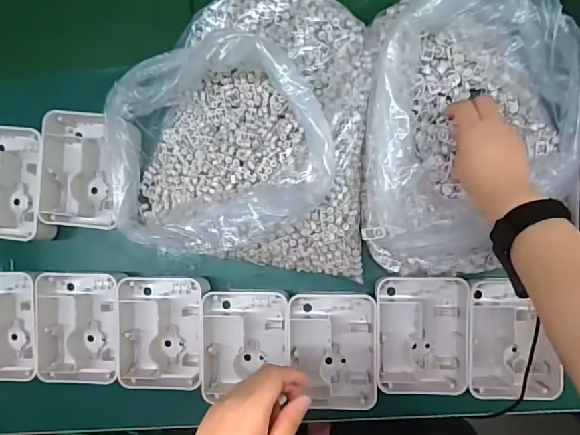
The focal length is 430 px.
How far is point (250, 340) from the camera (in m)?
0.483
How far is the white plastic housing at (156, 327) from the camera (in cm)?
51.1
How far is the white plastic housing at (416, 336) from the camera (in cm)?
49.0
